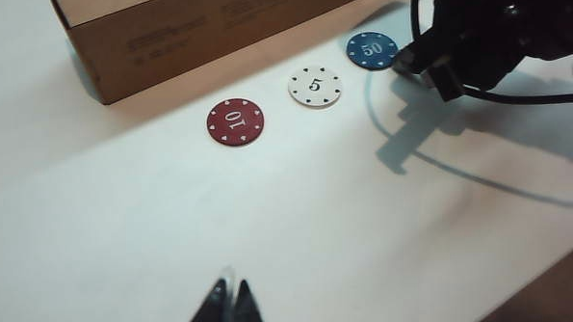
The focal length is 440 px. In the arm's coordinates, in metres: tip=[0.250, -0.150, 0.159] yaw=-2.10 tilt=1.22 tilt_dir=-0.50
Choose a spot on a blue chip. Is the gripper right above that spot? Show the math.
Blue chip: at (373, 50)
Spot straight below the gripper: below the picture
Gap right in the picture ~ 0.074 m
Gap up in the picture ~ 0.225 m
Picture right, in the arm's axes = (cos(yaw), sin(yaw)) = (cos(-2.10), sin(-2.10)) = (-0.505, -0.863)
Picture up, in the arm's axes = (-sin(yaw), cos(yaw)) = (0.863, -0.505)
Move = gap right * picture right + gap up * picture up = 0.074 * (-0.505, -0.863) + 0.225 * (0.863, -0.505) = (0.157, -0.177) m
Target = tip + move = (0.250, -0.150) + (0.157, -0.177) = (0.407, -0.327) m
Distance to move = sqrt(0.157**2 + (-0.177)**2) = 0.237 m
Lined up (within 0.02 m)? 0.237 >= 0.02, so no
